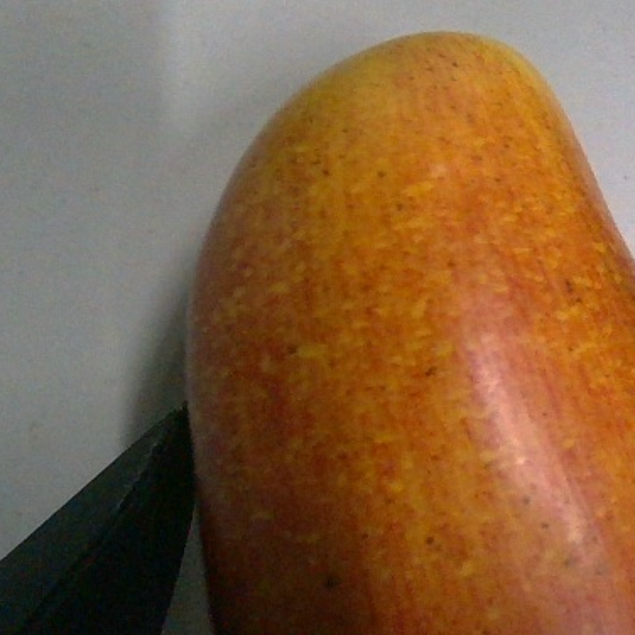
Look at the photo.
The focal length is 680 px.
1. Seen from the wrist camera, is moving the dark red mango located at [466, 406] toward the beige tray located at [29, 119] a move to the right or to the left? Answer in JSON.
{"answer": "left"}
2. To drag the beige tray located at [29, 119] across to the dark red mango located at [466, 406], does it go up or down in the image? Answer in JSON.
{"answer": "down"}
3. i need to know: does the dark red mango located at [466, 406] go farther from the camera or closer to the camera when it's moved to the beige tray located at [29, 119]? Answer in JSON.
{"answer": "farther"}
